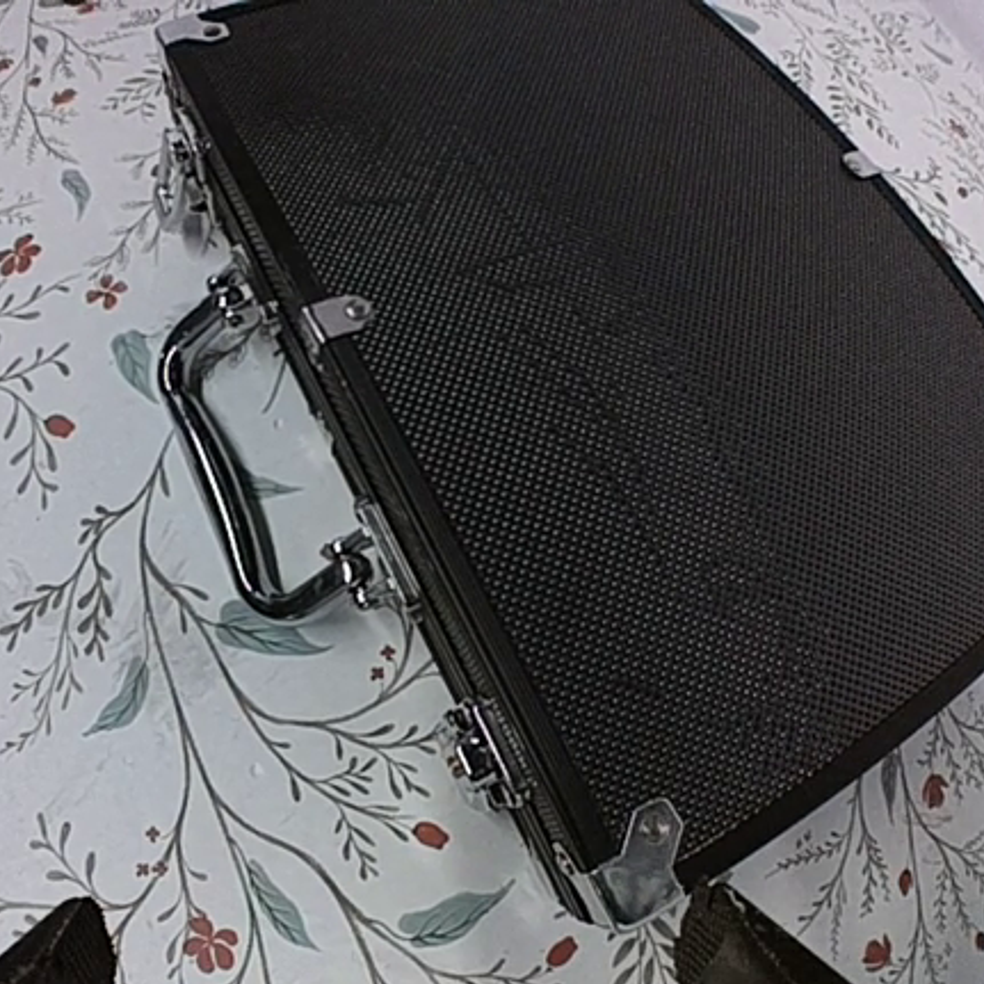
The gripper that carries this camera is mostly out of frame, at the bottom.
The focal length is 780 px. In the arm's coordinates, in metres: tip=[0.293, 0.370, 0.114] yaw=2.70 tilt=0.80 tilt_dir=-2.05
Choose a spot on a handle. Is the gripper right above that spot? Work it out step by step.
Handle: pixel (224, 320)
Going straight down, the gripper lands at: (381, 882)
Gap right in the picture ≈ -0.049 m
Gap up in the picture ≈ 0.172 m
Picture right, in the arm's axes = (cos(yaw), sin(yaw)) = (cos(2.70), sin(2.70)) = (-0.904, 0.427)
Picture up, in the arm's axes = (-sin(yaw), cos(yaw)) = (-0.427, -0.904)
Move = gap right × picture right + gap up × picture up = -0.049 × (-0.904, 0.427) + 0.172 × (-0.427, -0.904) = (-0.029, -0.176) m
New position = tip + move = (0.293, 0.370) + (-0.029, -0.176) = (0.264, 0.194) m
Distance to move = √((-0.029)² + (-0.176)²) = 0.178 m
Lined up (within 0.02 m)? 0.178 ≥ 0.02, so no
